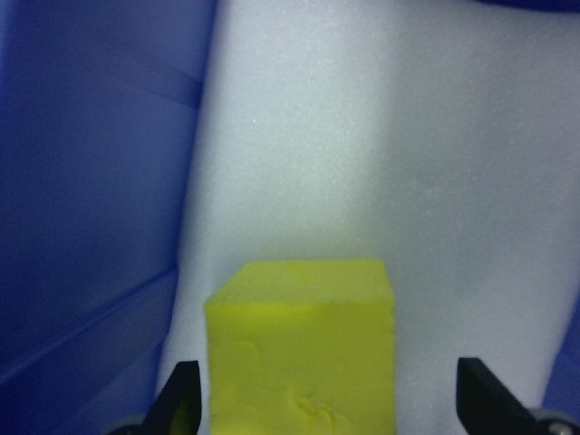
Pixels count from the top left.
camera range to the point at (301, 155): 184 mm.
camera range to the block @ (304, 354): 137 mm.
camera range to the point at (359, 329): 135 mm.
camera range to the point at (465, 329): 188 mm.
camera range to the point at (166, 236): 179 mm.
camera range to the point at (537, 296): 186 mm.
